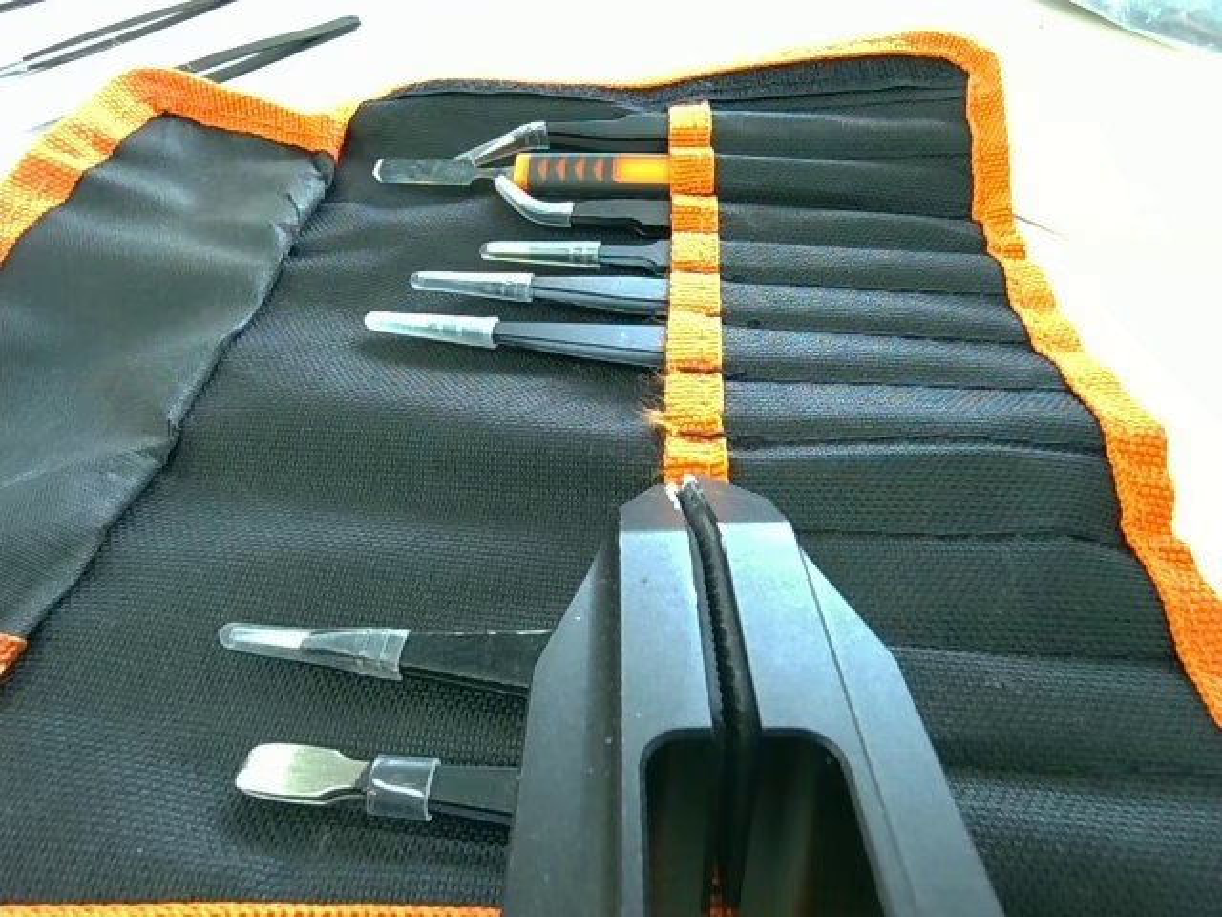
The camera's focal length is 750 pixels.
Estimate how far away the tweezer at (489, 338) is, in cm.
14.8
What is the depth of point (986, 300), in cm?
15.2
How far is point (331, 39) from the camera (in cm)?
25.3
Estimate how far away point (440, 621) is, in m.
0.108
